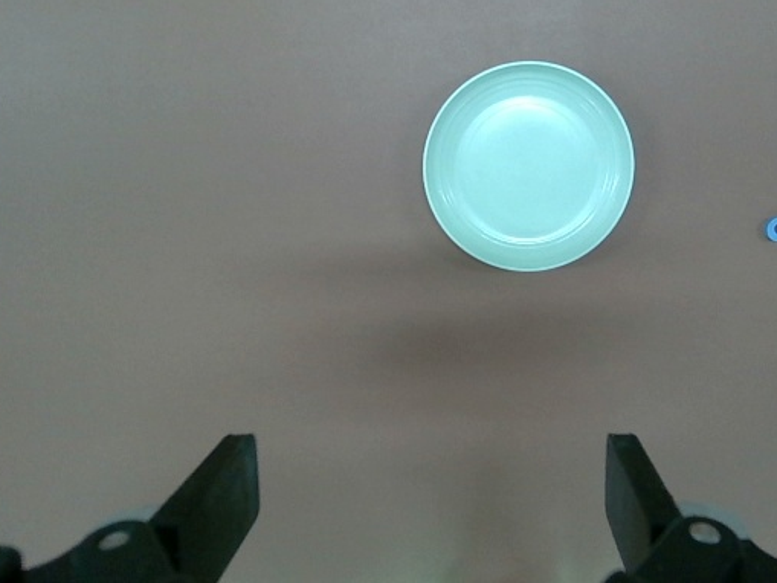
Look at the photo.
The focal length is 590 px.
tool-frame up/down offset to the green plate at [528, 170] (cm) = up by 7.8
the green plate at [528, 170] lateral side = right
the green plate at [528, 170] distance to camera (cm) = 57.4
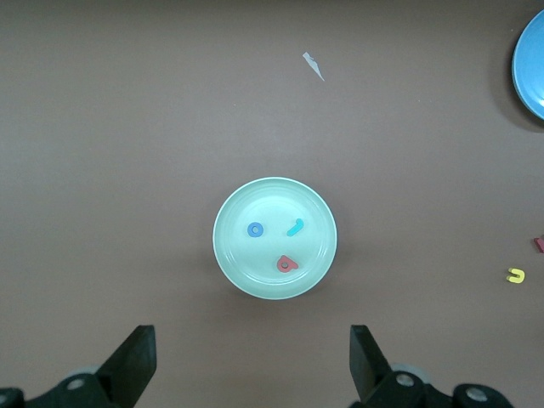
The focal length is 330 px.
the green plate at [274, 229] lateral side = right
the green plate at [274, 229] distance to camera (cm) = 54.3
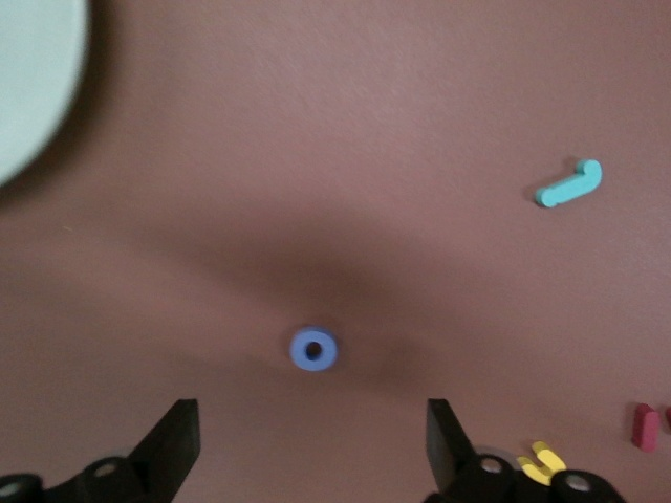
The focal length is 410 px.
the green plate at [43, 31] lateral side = left
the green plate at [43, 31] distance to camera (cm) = 18.1
